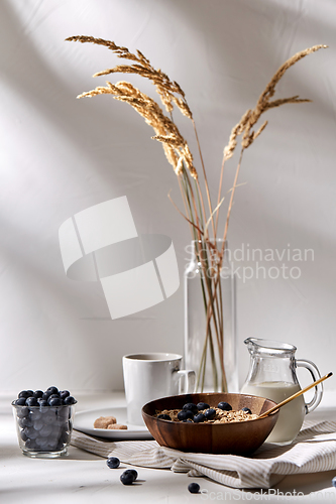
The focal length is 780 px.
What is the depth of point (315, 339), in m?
1.37
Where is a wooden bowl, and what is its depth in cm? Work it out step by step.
Position in the image: (211, 431)
Opposite edges: (145, 423), (274, 424)
Apparent span = sqrt((274 - 145)^2 + (424 - 423)^2) = 129 px
Physical span: about 15.3 cm
Depth = focal length * physical span / apparent span = 780 * 15.3 / 129 = 92.5 cm
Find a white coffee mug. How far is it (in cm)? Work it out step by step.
Position in the image: (152, 380)
Opposite edges: (126, 395), (181, 365)
Apparent span = sqrt((181 - 126)^2 + (395 - 365)^2) = 63 px
Physical span: about 8.7 cm
Depth = focal length * physical span / apparent span = 780 * 8.7 / 63 = 107.7 cm
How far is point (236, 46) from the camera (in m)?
1.38
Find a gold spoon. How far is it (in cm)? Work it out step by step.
Position in the image: (295, 395)
Opposite edges: (258, 417), (331, 373)
Apparent span = sqrt((331 - 258)^2 + (417 - 373)^2) = 85 px
Physical span: about 10.6 cm
Depth = focal length * physical span / apparent span = 780 * 10.6 / 85 = 97.3 cm
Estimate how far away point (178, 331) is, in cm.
137.2
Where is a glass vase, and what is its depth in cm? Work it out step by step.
Position in the image: (210, 317)
Opposite edges: (206, 242), (214, 391)
Apparent span = sqrt((214 - 206)^2 + (391 - 242)^2) = 149 px
Physical span: about 22.4 cm
Depth = focal length * physical span / apparent span = 780 * 22.4 / 149 = 117.3 cm
